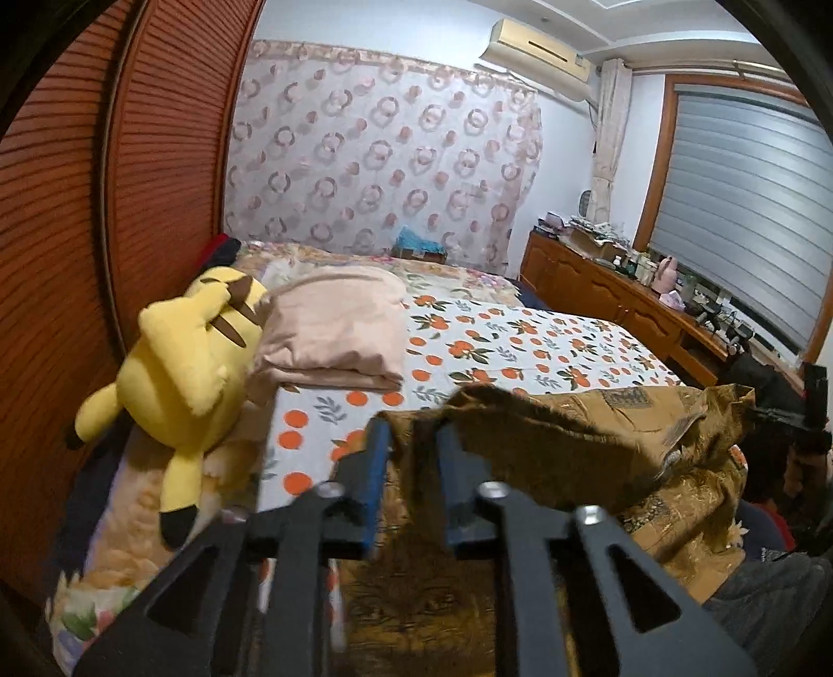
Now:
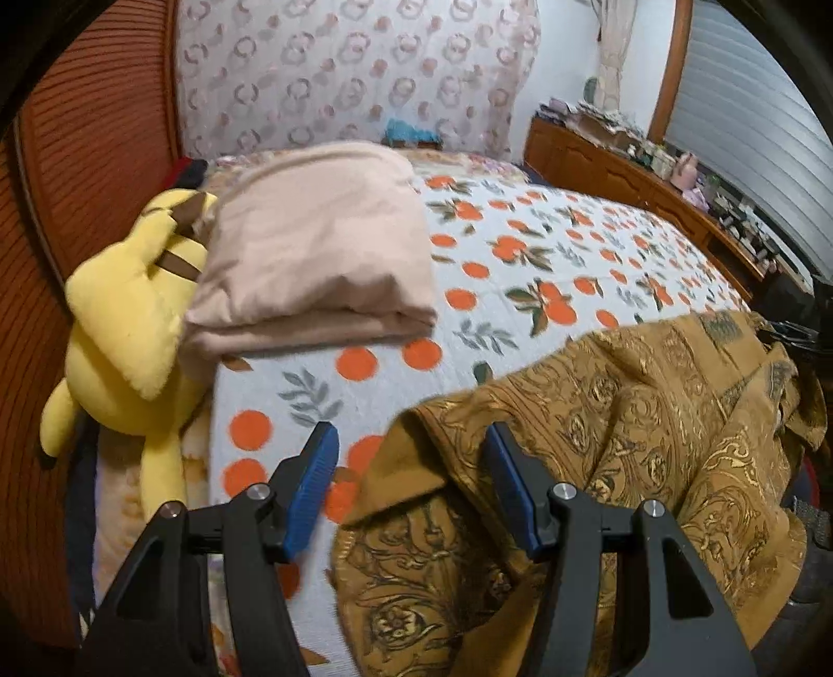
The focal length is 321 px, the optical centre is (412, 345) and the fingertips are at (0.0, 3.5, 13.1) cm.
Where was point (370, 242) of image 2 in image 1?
[371, 336]
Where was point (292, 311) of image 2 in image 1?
[327, 365]
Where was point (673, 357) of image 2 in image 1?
[566, 414]
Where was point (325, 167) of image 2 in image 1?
[347, 284]
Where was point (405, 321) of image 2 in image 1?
[385, 381]
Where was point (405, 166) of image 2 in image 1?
[400, 288]
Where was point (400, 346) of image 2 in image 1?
[381, 393]
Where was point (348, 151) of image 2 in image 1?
[362, 275]
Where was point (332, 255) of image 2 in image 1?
[350, 340]
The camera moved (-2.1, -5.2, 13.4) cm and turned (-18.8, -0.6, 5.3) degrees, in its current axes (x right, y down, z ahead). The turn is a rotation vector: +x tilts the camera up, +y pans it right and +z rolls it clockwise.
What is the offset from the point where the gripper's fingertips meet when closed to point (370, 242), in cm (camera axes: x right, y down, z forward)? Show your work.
In image 1: (371, 336)
Lens distortion: too large to triangulate
Depth ~ 16.6 cm
Right of the camera ~ -2.3 cm
Down from the camera ~ -5.5 cm
From the fingertips = (right, down, depth) - fingertips = (-2.3, -5.5, 16.6) - (0.0, 3.5, 13.1) = (-2.3, -9.0, 3.5) cm
Is that point where the fingertips would close? no
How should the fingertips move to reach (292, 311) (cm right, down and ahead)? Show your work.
In image 1: (327, 365)
Lens distortion: small
With the camera's turn undone = (327, 365) rotated by (18.8, 0.6, -5.3) degrees = (325, 266)
Shift in y = 266 - 311 = -45 px
Pixels from centre = 266 - 345 = -79 px
Depth = (focal length * move down - pixels from centre * move ahead) / shift = (321 * (-5.2) - (-79) * 13.4) / (-45) = (-1669.2 - (-1058.6)) / (-45) = -610.6 / (-45) = 13.6 cm
Right of the camera ~ -5.4 cm
Down from the camera ~ -1.5 cm
From the fingertips = (right, down, depth) - fingertips = (-5.4, -1.5, 13.6) - (0.0, 3.5, 13.1) = (-5.4, -5.0, 0.5) cm
Is that point where the fingertips would close? no
